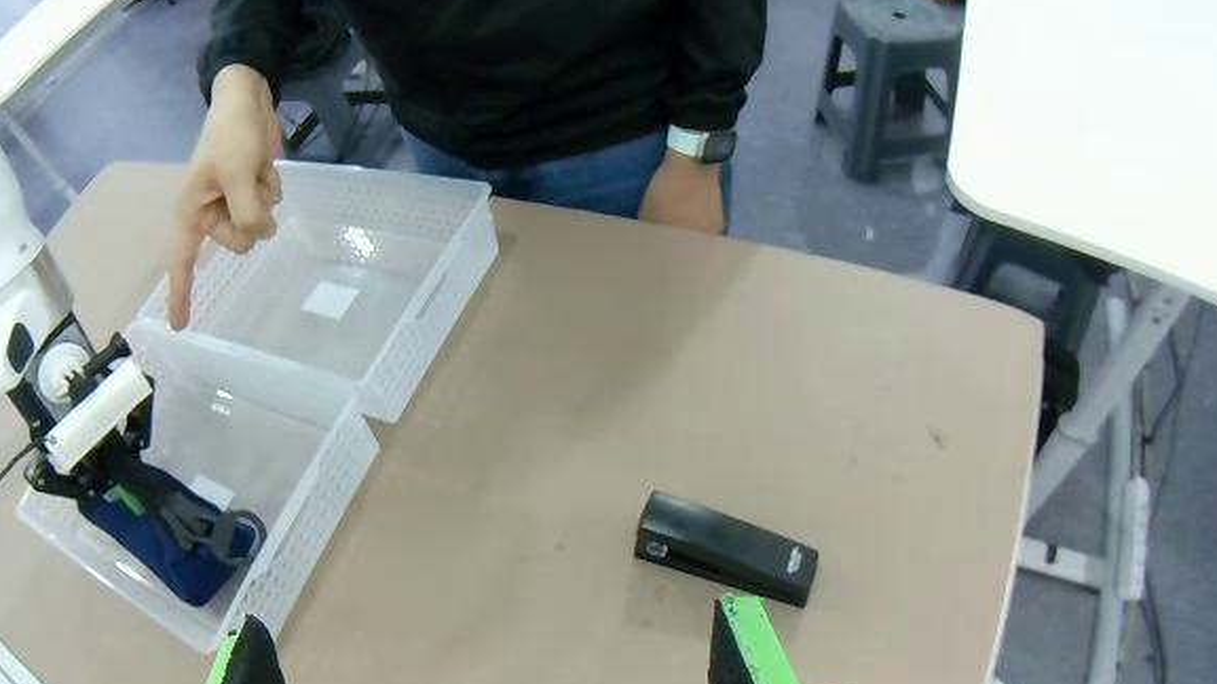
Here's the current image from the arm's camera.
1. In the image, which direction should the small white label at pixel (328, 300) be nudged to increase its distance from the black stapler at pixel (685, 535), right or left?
Left.
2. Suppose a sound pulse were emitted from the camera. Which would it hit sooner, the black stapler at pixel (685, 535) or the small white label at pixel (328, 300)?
The black stapler.
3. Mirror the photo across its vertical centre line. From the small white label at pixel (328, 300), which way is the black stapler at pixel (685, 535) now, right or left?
Left.
